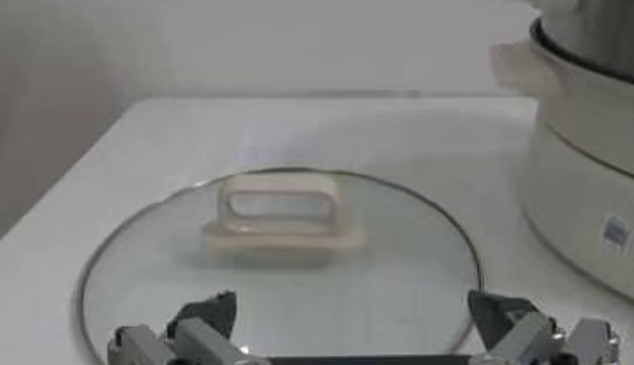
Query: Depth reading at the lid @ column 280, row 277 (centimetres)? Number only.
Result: 41.6
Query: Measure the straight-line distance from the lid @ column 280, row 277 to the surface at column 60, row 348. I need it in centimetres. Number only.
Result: 14.8
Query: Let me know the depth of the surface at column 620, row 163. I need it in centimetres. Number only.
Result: 34.7
